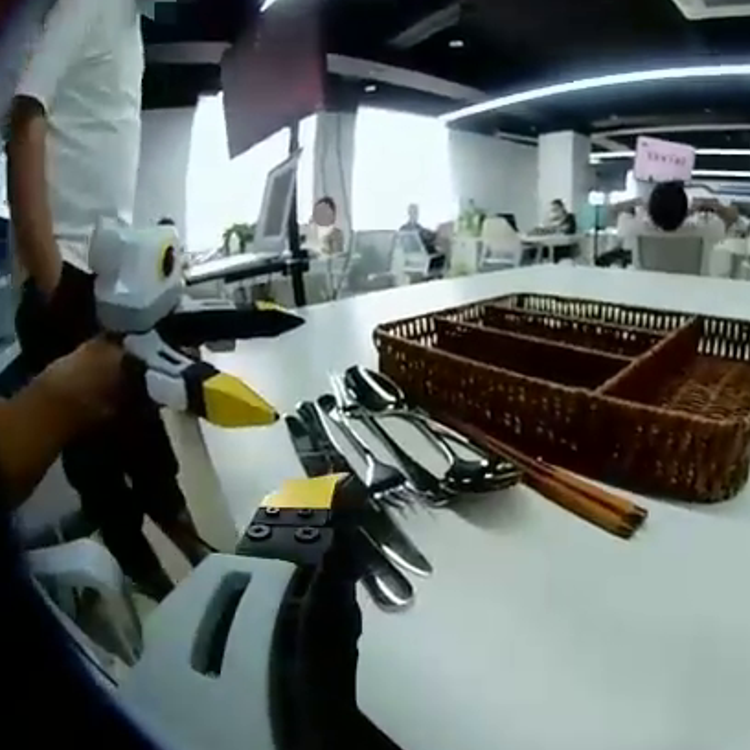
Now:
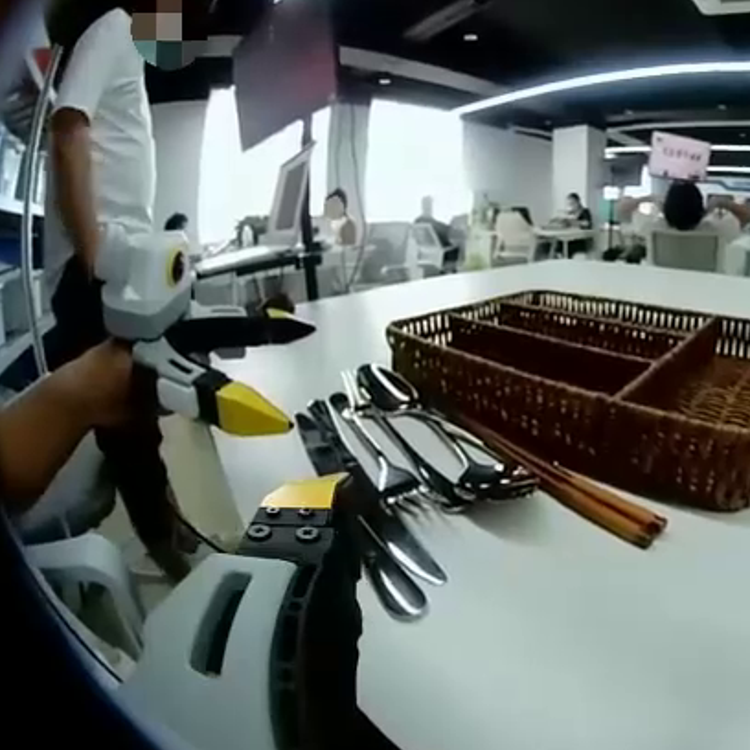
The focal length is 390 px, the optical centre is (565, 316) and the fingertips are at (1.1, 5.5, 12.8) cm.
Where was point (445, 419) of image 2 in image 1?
[430, 418]
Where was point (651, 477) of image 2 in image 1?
[632, 470]
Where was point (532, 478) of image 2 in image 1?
[515, 471]
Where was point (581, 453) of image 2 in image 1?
[563, 448]
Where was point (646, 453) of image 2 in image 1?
[626, 447]
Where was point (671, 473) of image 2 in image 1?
[652, 466]
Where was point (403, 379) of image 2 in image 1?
[390, 380]
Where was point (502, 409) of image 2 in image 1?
[486, 407]
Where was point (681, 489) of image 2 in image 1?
[661, 482]
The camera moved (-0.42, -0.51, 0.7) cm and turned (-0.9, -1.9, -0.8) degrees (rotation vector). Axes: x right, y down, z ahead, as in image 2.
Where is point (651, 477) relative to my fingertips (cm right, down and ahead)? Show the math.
Same point in image 1: (632, 470)
Lens distortion: too large to triangulate
Depth by eye ≈ 21.0 cm
Right of the camera ≈ 5.0 cm
Down from the camera ≈ 9.4 cm
From the fingertips = (right, down, depth) - fingertips = (5.0, 9.4, 21.0) - (1.1, 5.5, 12.8) = (3.9, 3.9, 8.2) cm
Is that point where the fingertips would close? no
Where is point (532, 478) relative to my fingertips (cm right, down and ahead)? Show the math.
Same point in image 1: (515, 471)
Lens distortion: too large to triangulate
Depth by eye ≈ 19.2 cm
Right of the camera ≈ -1.7 cm
Down from the camera ≈ 8.6 cm
From the fingertips = (right, down, depth) - fingertips = (-1.7, 8.6, 19.2) - (1.1, 5.5, 12.8) = (-2.8, 3.1, 6.4) cm
Is that point where the fingertips would close? no
